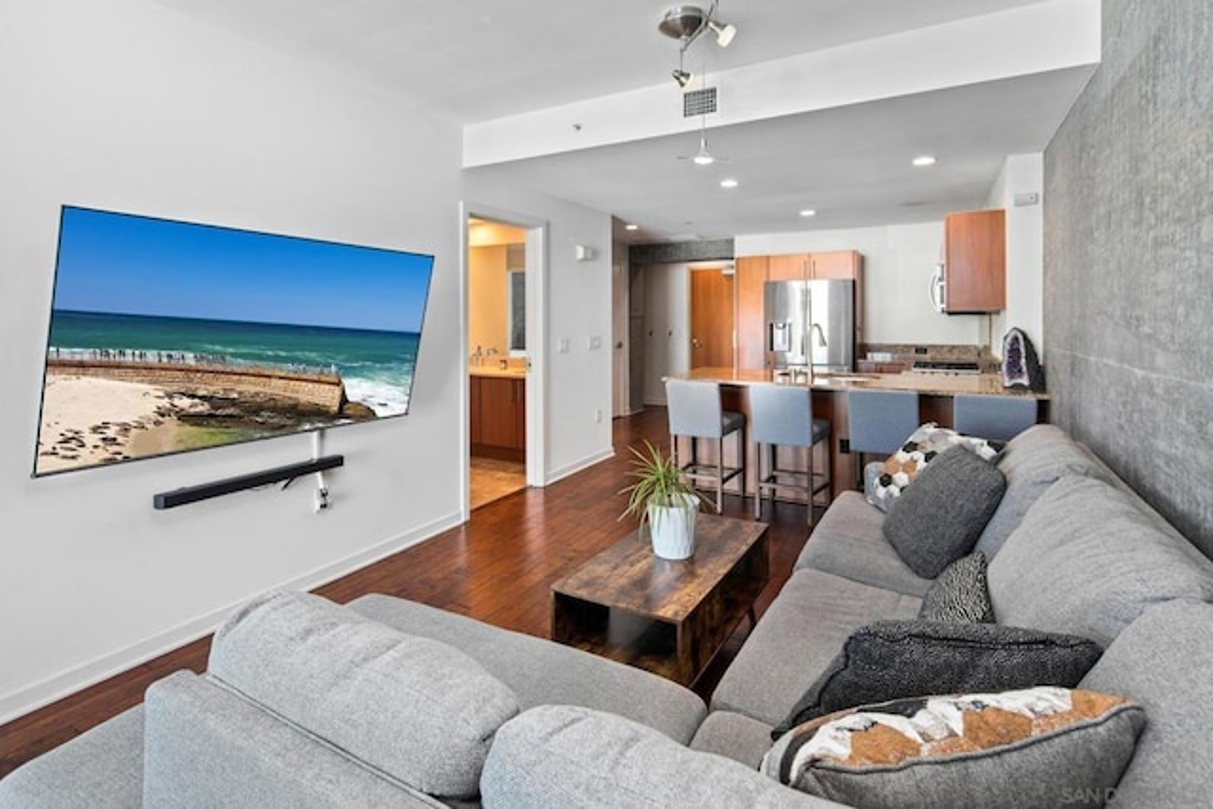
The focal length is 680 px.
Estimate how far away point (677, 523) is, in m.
2.568
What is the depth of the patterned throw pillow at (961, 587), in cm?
178.1
